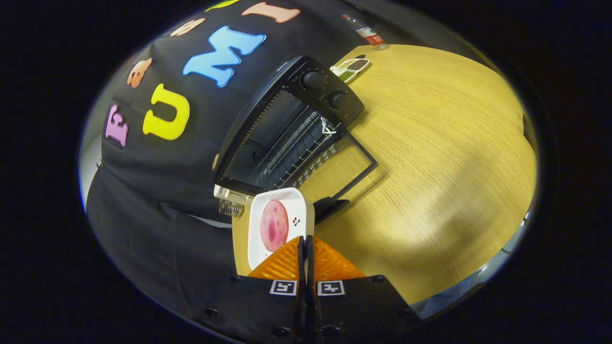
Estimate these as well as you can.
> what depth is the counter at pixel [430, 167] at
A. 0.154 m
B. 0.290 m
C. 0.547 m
A
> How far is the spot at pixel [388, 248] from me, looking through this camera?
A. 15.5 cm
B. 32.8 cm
A
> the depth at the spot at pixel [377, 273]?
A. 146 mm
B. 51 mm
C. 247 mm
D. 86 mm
A
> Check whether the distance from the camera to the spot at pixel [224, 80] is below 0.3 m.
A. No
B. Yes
A
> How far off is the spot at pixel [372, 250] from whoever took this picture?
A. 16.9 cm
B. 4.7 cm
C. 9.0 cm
A
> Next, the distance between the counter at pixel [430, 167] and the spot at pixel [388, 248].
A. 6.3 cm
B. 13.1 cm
B
